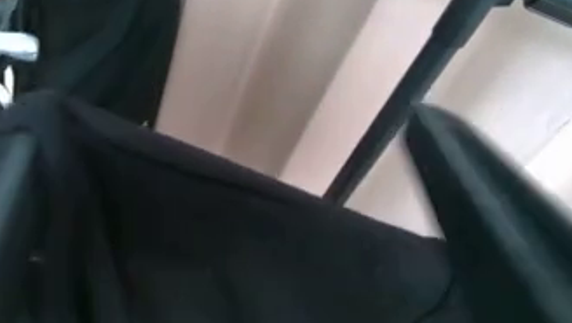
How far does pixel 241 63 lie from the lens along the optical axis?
718mm

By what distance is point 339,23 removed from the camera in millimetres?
659

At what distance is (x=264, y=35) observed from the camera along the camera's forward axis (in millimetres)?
677

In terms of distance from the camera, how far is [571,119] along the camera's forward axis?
2.290 ft

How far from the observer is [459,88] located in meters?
0.701

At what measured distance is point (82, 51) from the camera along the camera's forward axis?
629mm

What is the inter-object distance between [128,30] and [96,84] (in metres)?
0.076

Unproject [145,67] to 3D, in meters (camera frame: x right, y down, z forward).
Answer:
(-0.176, -0.118, 0.686)

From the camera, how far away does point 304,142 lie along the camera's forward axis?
82.8 centimetres

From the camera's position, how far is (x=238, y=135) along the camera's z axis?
2.704ft

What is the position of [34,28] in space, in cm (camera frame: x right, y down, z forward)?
(-27.0, -14.3, 56.7)

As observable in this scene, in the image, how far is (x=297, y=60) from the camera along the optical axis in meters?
0.702

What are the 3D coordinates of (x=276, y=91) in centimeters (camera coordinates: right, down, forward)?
(-1.5, -9.2, 75.0)
